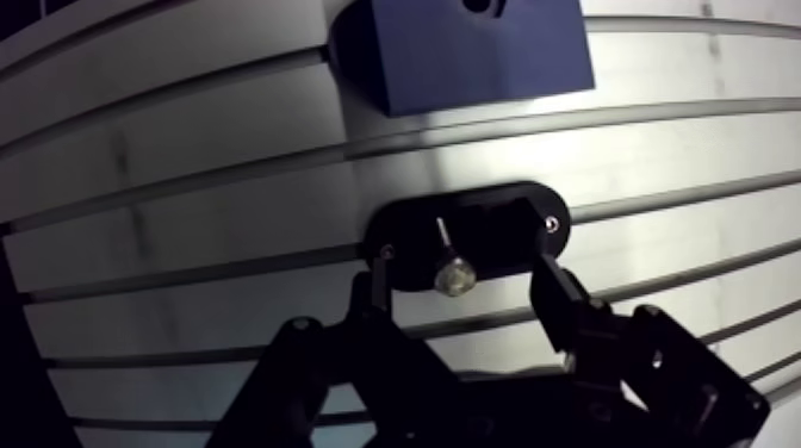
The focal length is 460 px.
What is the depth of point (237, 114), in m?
0.217
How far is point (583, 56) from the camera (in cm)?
14.2
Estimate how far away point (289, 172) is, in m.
0.223
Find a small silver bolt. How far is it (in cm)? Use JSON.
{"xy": [552, 222], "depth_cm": 21.7}
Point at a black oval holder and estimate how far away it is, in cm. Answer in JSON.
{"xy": [494, 217], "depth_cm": 21.5}
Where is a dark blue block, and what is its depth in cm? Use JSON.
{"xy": [432, 55], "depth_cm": 14.3}
